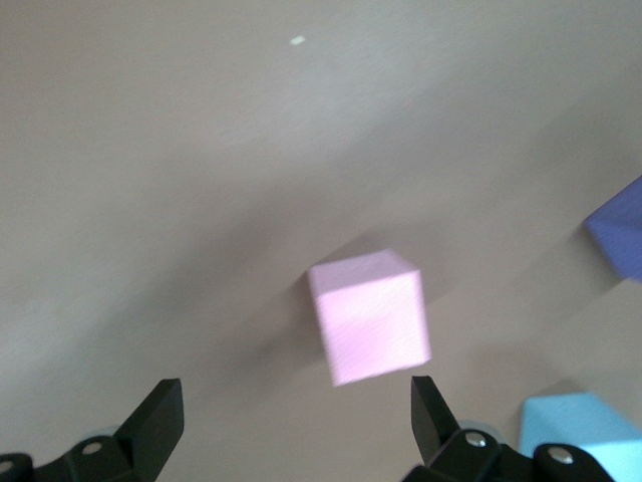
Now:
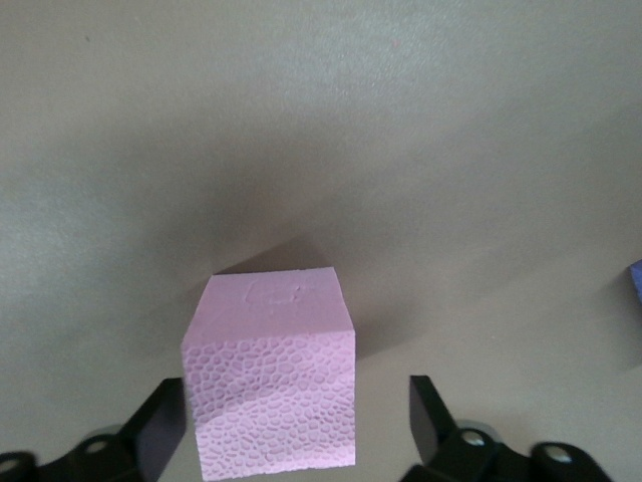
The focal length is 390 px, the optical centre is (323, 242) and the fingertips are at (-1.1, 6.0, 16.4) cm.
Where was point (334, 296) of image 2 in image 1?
[396, 260]
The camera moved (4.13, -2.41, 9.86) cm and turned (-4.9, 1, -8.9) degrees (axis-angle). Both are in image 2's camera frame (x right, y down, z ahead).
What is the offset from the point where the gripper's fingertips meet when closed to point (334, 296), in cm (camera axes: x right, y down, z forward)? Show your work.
Same point in image 1: (396, 260)
Lens distortion: small
Corrected for the turn = (396, 260) rotated by (4.9, -1, 8.9) degrees = (388, 237)
Shift in y = 237 − 296 = -59 px
Pixels from centre = 237 − 242 = -5 px
Depth = (focal length × move down − pixels from centre × move ahead) ÷ shift = (390 × (-2.41) − (-5) × 9.86) ÷ (-59) = (-939.9 − (-49.3)) ÷ (-59) = -890.6 ÷ (-59) = 15.1 cm
Right of the camera = (x − centre x) × depth ÷ focal length = (334 − 323) × 15.1 ÷ 390 = 0.4 cm
Down from the camera = (y − centre y) × depth ÷ focal length = (296 − 242) × 15.1 ÷ 390 = 2.1 cm
From the fingertips = (right, down, depth) − fingertips = (0.4, 2.1, 15.1) − (-1.1, 6.0, 16.4) = (1.5, -3.9, -1.3) cm
Would closing now pinch that exact spot? no
